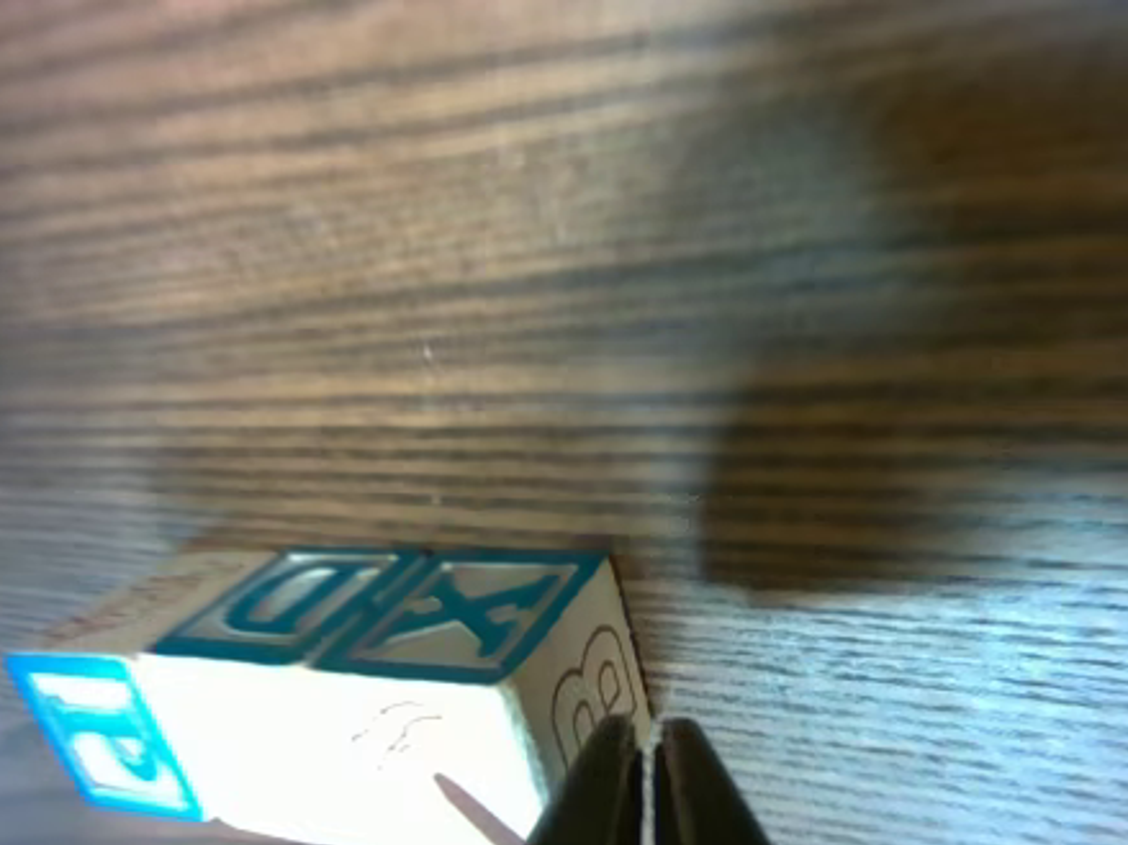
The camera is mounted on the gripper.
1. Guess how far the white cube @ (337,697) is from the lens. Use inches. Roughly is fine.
4
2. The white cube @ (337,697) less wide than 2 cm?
No
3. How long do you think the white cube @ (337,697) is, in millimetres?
95
